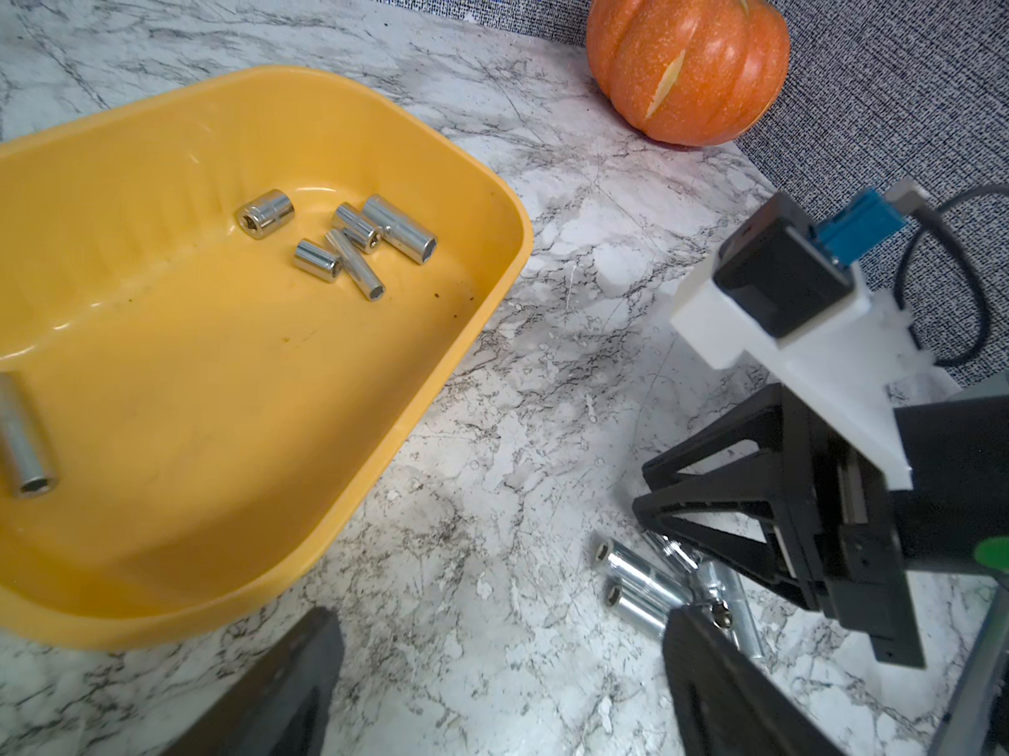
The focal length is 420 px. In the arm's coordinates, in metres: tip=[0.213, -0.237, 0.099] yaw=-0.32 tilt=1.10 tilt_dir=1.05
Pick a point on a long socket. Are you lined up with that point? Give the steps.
Long socket: at (9, 421)
Where the gripper would land if lowered straight down: (414, 650)
Error right in the picture ≈ -0.147 m
Error up in the picture ≈ 0.060 m
Picture right, in the arm's axes = (cos(yaw), sin(yaw)) = (cos(-0.32), sin(-0.32)) = (0.949, -0.315)
Picture up, in the arm's axes = (-sin(yaw), cos(yaw)) = (0.315, 0.949)
Move = error right × picture right + error up × picture up = -0.147 × (0.949, -0.315) + 0.060 × (0.315, 0.949) = (-0.121, 0.103) m
Goal = tip + move = (0.213, -0.237) + (-0.121, 0.103) = (0.092, -0.134) m
Distance to move = √((-0.121)² + 0.103²) = 0.159 m
Lined up (within 0.02 m)? 0.159 ≥ 0.02, so no
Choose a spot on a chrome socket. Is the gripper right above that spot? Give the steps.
Chrome socket: at (265, 213)
Where the gripper would land if lowered straight down: (414, 650)
Error right in the picture ≈ -0.100 m
Error up in the picture ≈ 0.181 m
Picture right, in the arm's axes = (cos(yaw), sin(yaw)) = (cos(-0.32), sin(-0.32)) = (0.949, -0.315)
Picture up, in the arm's axes = (-sin(yaw), cos(yaw)) = (0.315, 0.949)
Move = error right × picture right + error up × picture up = -0.100 × (0.949, -0.315) + 0.181 × (0.315, 0.949) = (-0.038, 0.203) m
Goal = tip + move = (0.213, -0.237) + (-0.038, 0.203) = (0.175, -0.034) m
Distance to move = √((-0.038)² + 0.203²) = 0.207 m
Lined up (within 0.02 m)? 0.207 ≥ 0.02, so no
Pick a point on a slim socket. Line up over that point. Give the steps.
Slim socket: at (358, 269)
Where the gripper would land if lowered straight down: (414, 650)
Error right in the picture ≈ -0.050 m
Error up in the picture ≈ 0.163 m
Picture right, in the arm's axes = (cos(yaw), sin(yaw)) = (cos(-0.32), sin(-0.32)) = (0.949, -0.315)
Picture up, in the arm's axes = (-sin(yaw), cos(yaw)) = (0.315, 0.949)
Move = error right × picture right + error up × picture up = -0.050 × (0.949, -0.315) + 0.163 × (0.315, 0.949) = (0.004, 0.170) m
Goal = tip + move = (0.213, -0.237) + (0.004, 0.170) = (0.217, -0.067) m
Distance to move = √(0.004² + 0.170²) = 0.170 m
Lined up before moving (within 0.02 m)? 0.170 ≥ 0.02, so no
